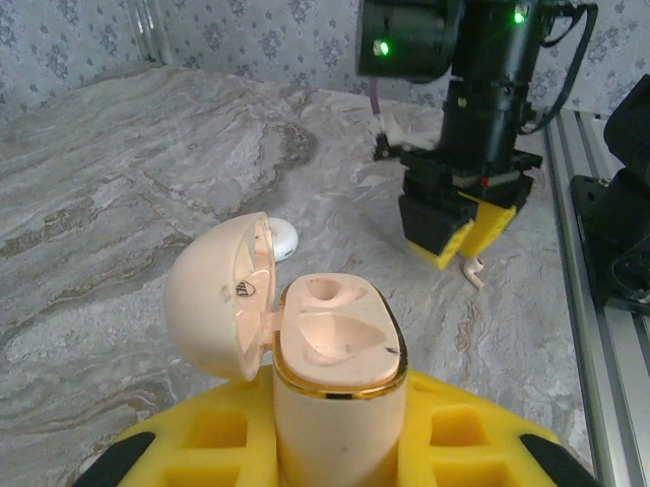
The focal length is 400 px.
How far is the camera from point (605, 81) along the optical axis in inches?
23.30

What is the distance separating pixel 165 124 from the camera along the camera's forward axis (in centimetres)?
54.8

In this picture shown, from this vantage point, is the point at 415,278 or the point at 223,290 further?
the point at 415,278

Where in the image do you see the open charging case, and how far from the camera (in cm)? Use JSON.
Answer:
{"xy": [339, 345], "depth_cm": 7.1}

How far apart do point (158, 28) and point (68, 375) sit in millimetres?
709

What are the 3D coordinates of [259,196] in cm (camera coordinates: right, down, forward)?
(-7.7, -5.2, 43.8)

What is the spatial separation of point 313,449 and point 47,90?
74.7cm

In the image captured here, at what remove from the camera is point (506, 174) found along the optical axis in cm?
29.9

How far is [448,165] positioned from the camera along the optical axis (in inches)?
11.16

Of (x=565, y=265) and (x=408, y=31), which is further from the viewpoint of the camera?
(x=565, y=265)

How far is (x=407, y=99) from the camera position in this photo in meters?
0.70

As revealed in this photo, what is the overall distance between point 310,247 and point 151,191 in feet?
0.64

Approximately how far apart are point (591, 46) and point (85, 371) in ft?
2.39

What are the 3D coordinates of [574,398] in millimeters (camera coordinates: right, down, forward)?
(175, 110, 282)

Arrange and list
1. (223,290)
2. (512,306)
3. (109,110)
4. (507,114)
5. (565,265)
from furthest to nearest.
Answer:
1. (109,110)
2. (565,265)
3. (512,306)
4. (507,114)
5. (223,290)

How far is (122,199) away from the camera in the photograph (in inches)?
16.71

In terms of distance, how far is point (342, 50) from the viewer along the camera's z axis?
683mm

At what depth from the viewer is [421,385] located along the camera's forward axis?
7.8 centimetres
